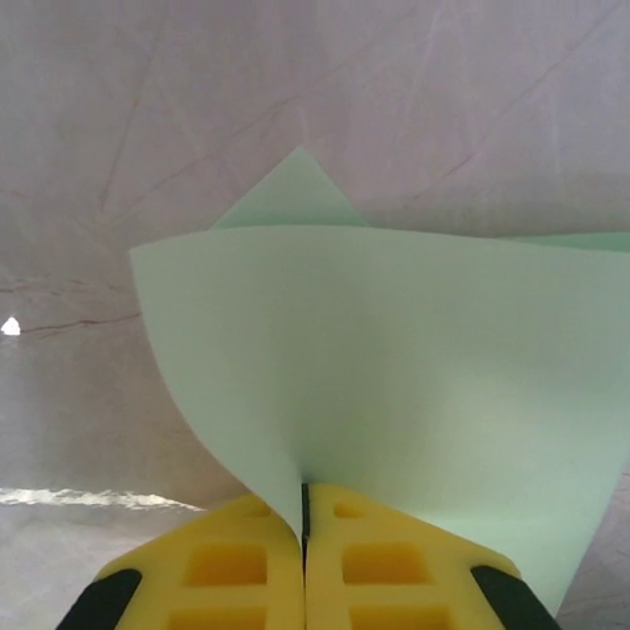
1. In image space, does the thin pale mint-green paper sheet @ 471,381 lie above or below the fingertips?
above
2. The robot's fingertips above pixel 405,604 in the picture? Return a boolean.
true
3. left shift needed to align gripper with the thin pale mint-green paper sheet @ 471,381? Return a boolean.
false
